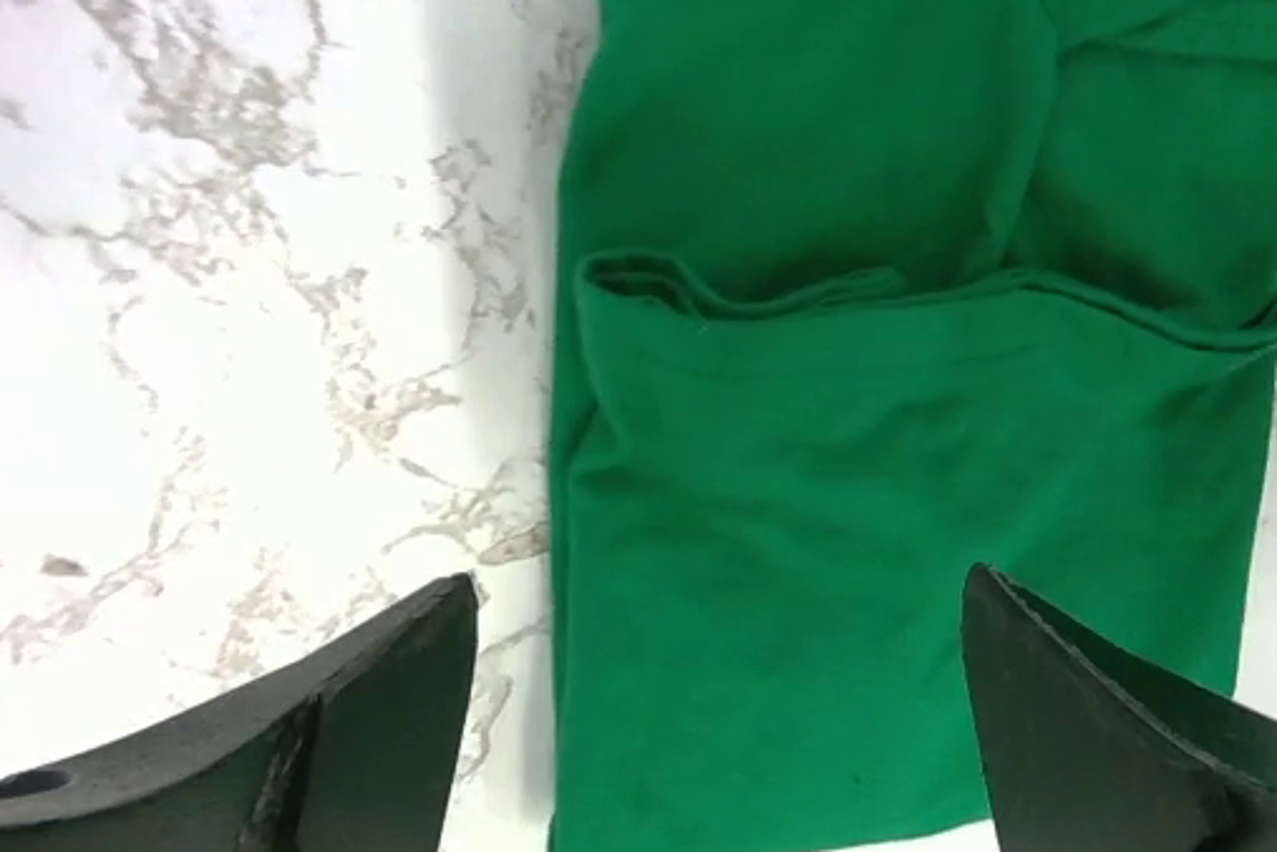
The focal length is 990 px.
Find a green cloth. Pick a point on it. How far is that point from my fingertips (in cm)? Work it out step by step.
Where the fingertips would meet: at (716, 598), depth ≈ 14.9 cm
Green cloth: at (945, 167), depth ≈ 21.8 cm
Forward = object depth − fingertip depth = 21.8 − 14.9 = 6.9 cm
Right of the fingertips ≈ 5.0 cm
Down from the fingertips ≈ -8.7 cm
Distance = √(forward² + right² + down²) = √(6.9² + 5.0² + (-8.7)²) = 12.2 cm
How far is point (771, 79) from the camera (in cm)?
20.5
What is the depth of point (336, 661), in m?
0.106
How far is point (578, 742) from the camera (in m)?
0.246
